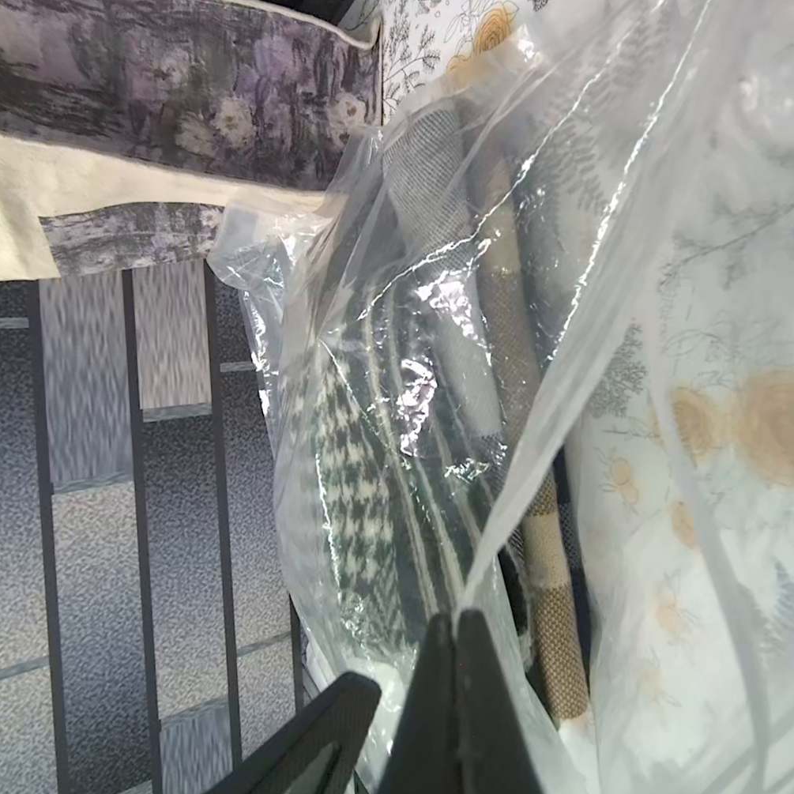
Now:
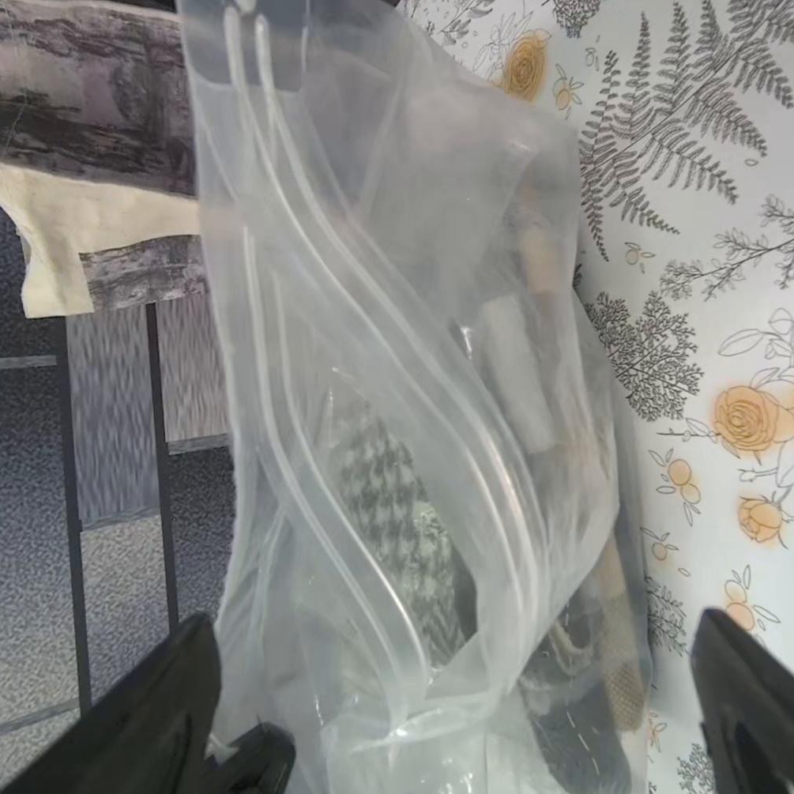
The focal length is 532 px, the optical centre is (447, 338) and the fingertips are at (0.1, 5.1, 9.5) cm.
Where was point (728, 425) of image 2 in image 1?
[668, 427]
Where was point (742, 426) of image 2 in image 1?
[680, 429]
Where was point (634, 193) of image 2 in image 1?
[589, 181]
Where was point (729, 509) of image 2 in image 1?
[664, 513]
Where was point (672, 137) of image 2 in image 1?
[628, 123]
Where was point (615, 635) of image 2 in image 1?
[554, 625]
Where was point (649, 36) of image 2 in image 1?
[612, 14]
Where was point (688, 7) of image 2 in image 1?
out of view
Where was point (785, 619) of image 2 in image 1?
[710, 626]
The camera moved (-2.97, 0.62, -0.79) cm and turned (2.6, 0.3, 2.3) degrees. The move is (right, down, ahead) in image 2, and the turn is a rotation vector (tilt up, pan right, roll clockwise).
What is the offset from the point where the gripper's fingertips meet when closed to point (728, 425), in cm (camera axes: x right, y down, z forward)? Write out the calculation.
Same point in image 1: (668, 427)
Lens distortion: small
Corrected for the turn = (668, 427) rotated by (-2.6, -0.3, -2.3) degrees = (670, 443)
Disparity in x = 670 - 728 = -58 px
Pixels from centre = 670 - 447 = 223 px
Depth = (focal length · move right - pixels from centre · move ahead) / disparity = (532 · (-2.97) - 223 · (-0.79)) / (-58) = (-1580.04 - (-176.17)) / (-58) = -1403.87 / (-58) = 24.2 cm
Right of the camera ≈ 12.8 cm
Down from the camera ≈ 3.7 cm
From the fingertips = (right, down, depth) - fingertips = (12.8, 3.7, 24.2) - (0.1, 5.1, 9.5) = (12.7, -1.4, 14.7) cm
Would the fingertips close on that exact spot? no
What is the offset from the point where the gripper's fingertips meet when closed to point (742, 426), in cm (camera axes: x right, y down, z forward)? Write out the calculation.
Same point in image 1: (680, 429)
Lens distortion: small
Corrected for the turn = (680, 429) rotated by (-2.6, -0.3, -2.3) degrees = (683, 444)
Disparity in x = 683 - 742 = -59 px
Pixels from centre = 683 - 447 = 236 px
Depth = (focal length · move right - pixels from centre · move ahead) / disparity = (532 · (-2.97) - 236 · (-0.79)) / (-59) = (-1580.04 - (-186.44)) / (-59) = -1393.6 / (-59) = 23.6 cm
Right of the camera ≈ 13.1 cm
Down from the camera ≈ 3.6 cm
From the fingertips = (right, down, depth) - fingertips = (13.1, 3.6, 23.6) - (0.1, 5.1, 9.5) = (13.0, -1.5, 14.1) cm
Would the fingertips close on that exact spot? no
